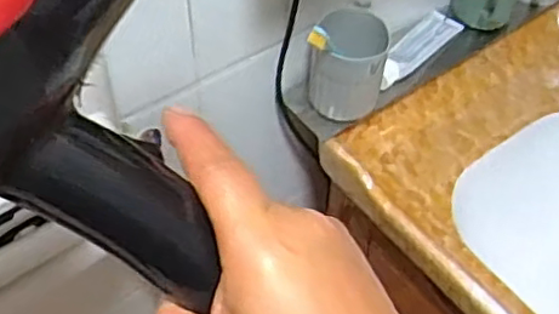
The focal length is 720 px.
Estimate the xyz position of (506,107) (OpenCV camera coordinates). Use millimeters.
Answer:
(316, -69, 983)

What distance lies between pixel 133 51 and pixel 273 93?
0.21m

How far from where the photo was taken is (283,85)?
2.881 feet

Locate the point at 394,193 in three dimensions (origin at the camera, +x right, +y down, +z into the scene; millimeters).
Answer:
(136, 43, 849)

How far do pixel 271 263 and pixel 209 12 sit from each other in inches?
19.91

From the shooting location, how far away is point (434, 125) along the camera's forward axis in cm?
92.8

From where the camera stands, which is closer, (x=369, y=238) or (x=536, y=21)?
(x=369, y=238)

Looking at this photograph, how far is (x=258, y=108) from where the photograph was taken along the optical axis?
0.86m

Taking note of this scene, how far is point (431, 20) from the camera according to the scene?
95.9cm

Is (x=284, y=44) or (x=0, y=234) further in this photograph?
(x=284, y=44)

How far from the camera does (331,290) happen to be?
26.3cm

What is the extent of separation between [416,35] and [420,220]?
256mm

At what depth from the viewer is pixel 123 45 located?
0.68 m

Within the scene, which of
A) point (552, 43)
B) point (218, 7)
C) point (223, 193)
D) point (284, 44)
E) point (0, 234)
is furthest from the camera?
point (552, 43)

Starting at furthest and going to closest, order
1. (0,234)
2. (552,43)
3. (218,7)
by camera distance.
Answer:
(552,43), (218,7), (0,234)

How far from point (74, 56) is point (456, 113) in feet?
2.51

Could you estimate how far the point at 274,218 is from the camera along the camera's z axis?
26.4 cm

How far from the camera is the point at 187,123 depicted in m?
0.29

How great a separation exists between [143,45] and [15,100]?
0.48m

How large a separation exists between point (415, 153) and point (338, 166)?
0.387ft

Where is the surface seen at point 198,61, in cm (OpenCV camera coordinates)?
(-8.4, -9.9, 75.1)

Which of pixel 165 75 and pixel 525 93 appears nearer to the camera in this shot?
pixel 165 75

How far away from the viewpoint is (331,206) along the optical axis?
977 millimetres
